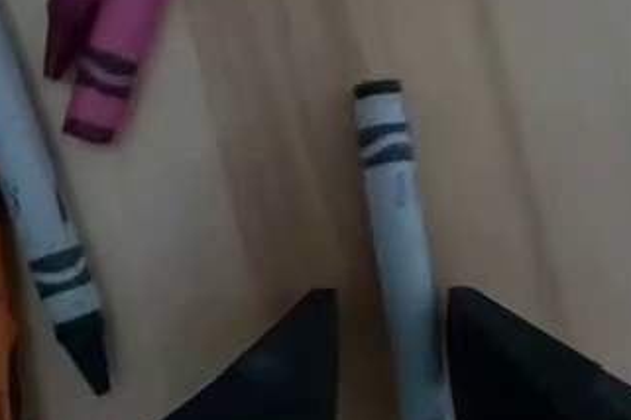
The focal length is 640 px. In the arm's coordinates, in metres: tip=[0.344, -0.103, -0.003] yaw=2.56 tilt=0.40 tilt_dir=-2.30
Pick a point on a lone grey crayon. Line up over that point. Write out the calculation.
Lone grey crayon: at (390, 222)
Spot straight below the gripper: (394, 313)
Error right in the picture ≈ -0.001 m
Error up in the picture ≈ 0.016 m
Picture right, in the arm's axes = (cos(yaw), sin(yaw)) = (cos(2.56), sin(2.56)) = (-0.836, 0.549)
Picture up, in the arm's axes = (-sin(yaw), cos(yaw)) = (-0.549, -0.836)
Move = error right · picture right + error up · picture up = -0.001 · (-0.836, 0.549) + 0.016 · (-0.549, -0.836) = (-0.008, -0.014) m
Target = tip + move = (0.344, -0.103) + (-0.008, -0.014) = (0.336, -0.117) m
Length of the move = √((-0.008)² + (-0.014)²) = 0.016 m
Lined up to begin with (within 0.02 m)? 0.016 < 0.02, so yes
